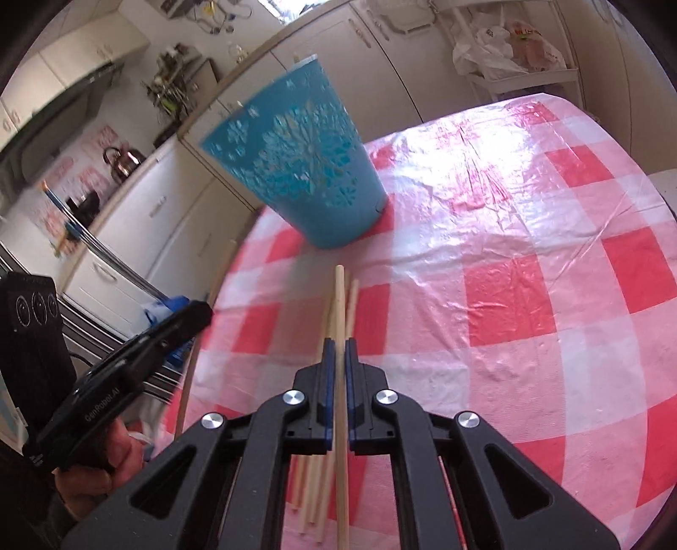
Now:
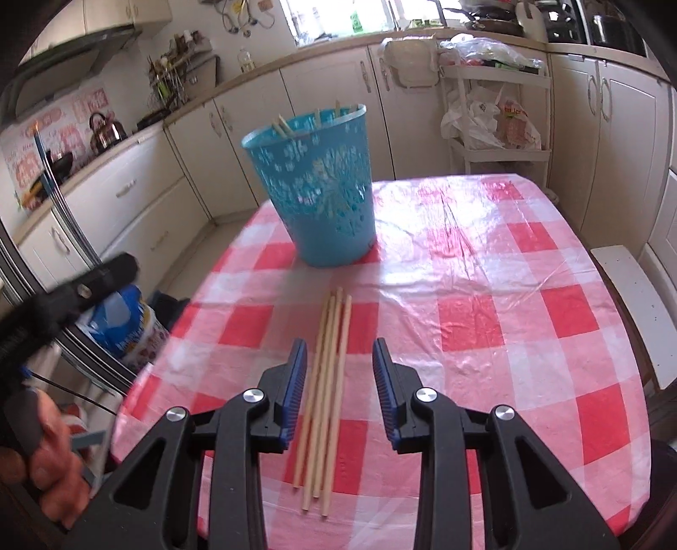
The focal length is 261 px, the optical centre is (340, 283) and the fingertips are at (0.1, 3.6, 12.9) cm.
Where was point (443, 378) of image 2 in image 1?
[467, 388]
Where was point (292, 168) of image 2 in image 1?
[243, 152]
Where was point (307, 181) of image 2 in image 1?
[266, 160]
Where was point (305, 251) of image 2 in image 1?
[306, 233]
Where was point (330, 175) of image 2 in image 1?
[289, 145]
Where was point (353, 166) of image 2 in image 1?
[316, 125]
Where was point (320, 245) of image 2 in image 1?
[317, 223]
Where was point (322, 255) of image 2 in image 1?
[323, 234]
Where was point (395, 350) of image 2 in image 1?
[407, 348]
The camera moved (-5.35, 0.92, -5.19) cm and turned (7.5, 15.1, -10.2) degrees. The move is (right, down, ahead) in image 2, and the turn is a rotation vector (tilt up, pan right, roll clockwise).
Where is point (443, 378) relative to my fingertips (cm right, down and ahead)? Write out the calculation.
Match in image 1: (467, 388)
Lens distortion: large, but it has little effect on this depth
Without the rotation = (467, 388) rotated by (-7.5, -15.1, 10.2) degrees = (373, 435)
Shift in x = 373 - 443 = -70 px
Pixels from centre = 373 - 340 = 33 px
Depth = (focal length * move right - pixels from centre * move ahead) / shift = (261 * (-5.35) - 33 * (-5.19)) / (-70) = (-1396.35 - (-171.27)) / (-70) = -1225.08 / (-70) = 17.5 cm
Right of the camera ≈ 7.8 cm
Down from the camera ≈ 7.2 cm
From the fingertips = (right, down, depth) - fingertips = (7.8, 7.2, 17.5) - (0.1, 3.6, 12.9) = (7.7, 3.6, 4.6) cm
Between the fingers? no
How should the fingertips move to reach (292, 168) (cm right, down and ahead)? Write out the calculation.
Match in image 1: (243, 152)
Lens distortion: large, but it has little effect on this depth
Without the rotation = (243, 152) rotated by (-7.5, -15.1, 10.2) degrees = (189, 157)
Shift in x = 189 - 292 = -103 px
Pixels from centre = 189 - 340 = -151 px
Depth = (focal length * move right - pixels from centre * move ahead) / shift = (261 * (-5.35) - (-151) * (-5.19)) / (-103) = (-1396.35 - 783.69) / (-103) = -2180.04 / (-103) = 21.2 cm
Right of the camera ≈ -4.3 cm
Down from the camera ≈ -10.2 cm
From the fingertips = (right, down, depth) - fingertips = (-4.3, -10.2, 21.2) - (0.1, 3.6, 12.9) = (-4.4, -13.8, 8.3) cm
Between the fingers? no
